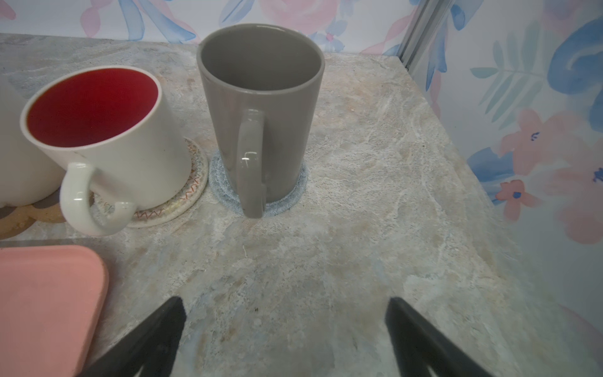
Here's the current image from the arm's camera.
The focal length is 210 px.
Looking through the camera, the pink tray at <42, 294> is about 15.9 cm away.
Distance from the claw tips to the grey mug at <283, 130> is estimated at 9.7 cm.
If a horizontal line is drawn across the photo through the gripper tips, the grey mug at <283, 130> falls above it.
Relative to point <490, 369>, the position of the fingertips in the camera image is higher.
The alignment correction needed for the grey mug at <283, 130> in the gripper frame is 0.4 cm left and 5.7 cm up.
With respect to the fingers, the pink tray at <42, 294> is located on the left.
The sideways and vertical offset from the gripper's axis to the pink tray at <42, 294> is 18.6 cm left and 5.0 cm down.
